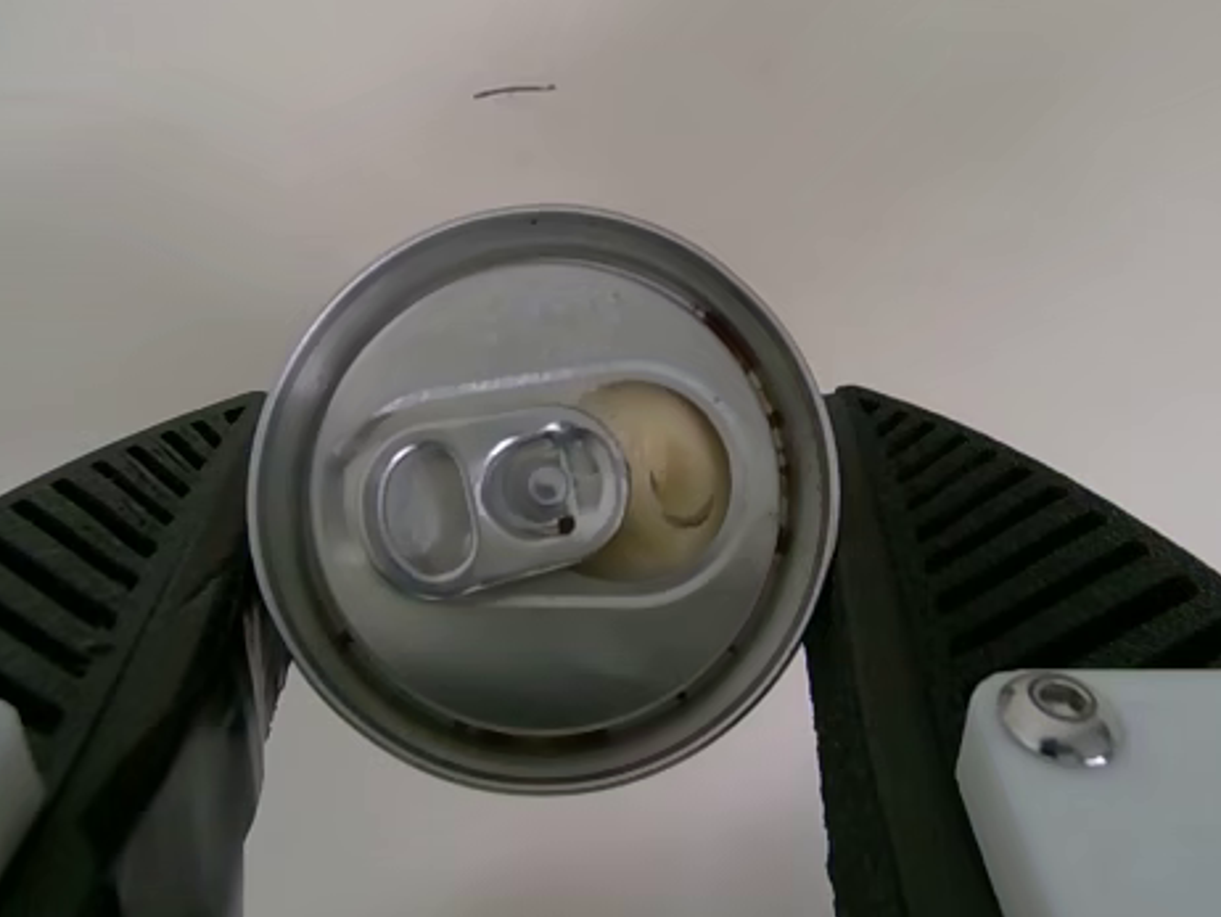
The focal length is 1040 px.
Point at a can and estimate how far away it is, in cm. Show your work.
Position in the image: (545, 492)
Endpoints: (543, 210), (543, 791)
Span in the image = 791 - 210 = 581 px
True span ~ 5.7 cm
Distance from the camera = focal length * true span / span in the image = 1040 * 5.7 / 581 = 10.2 cm
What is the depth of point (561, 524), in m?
0.10
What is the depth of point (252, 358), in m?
0.26
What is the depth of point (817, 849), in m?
0.26
